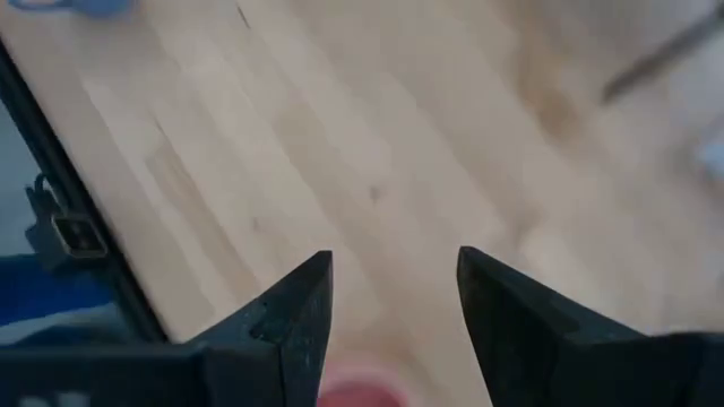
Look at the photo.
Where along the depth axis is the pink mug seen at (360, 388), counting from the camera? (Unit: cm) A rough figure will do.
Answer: 34 cm
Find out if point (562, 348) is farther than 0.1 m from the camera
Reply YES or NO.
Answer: NO
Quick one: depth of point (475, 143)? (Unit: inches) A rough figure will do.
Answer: 15 in
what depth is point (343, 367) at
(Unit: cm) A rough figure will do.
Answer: 34 cm
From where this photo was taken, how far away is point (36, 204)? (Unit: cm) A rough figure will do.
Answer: 36 cm
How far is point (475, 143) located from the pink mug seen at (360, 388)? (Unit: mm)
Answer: 259 mm
